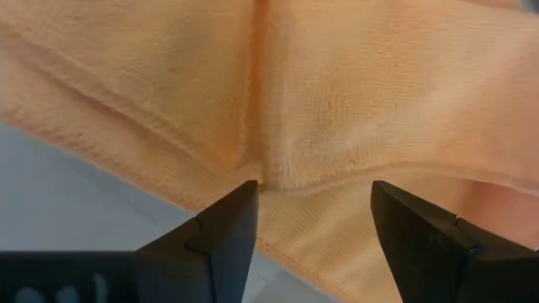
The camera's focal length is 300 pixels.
Input: In the wrist cam, what up/down offset separates the end effector's pointing axis from the orange towel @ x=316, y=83?
Output: 3.7 cm up
Input: What is the distance between the camera and the orange towel?
Output: 11.2 cm
